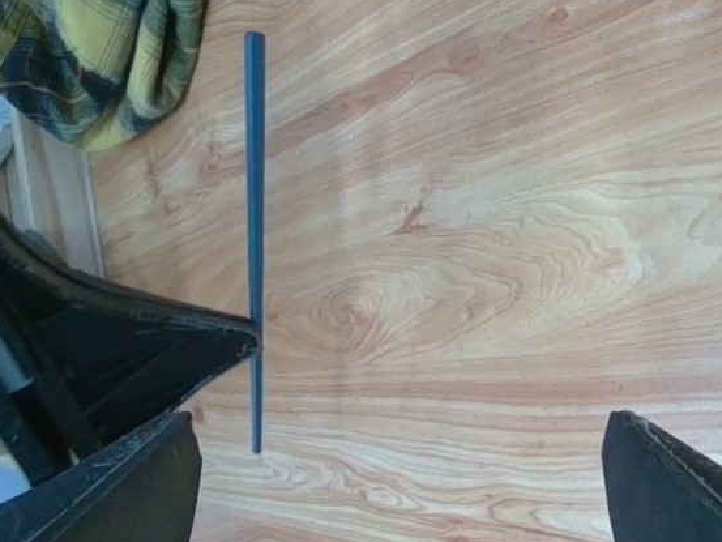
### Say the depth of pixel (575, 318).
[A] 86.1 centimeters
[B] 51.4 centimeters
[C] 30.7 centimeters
C

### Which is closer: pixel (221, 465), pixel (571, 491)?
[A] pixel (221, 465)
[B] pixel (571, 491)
B

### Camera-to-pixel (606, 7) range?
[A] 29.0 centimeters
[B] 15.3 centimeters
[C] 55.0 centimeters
A

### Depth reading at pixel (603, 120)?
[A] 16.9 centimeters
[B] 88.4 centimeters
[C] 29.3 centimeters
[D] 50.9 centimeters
C

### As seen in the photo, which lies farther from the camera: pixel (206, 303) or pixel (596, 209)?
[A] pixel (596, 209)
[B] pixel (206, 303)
B

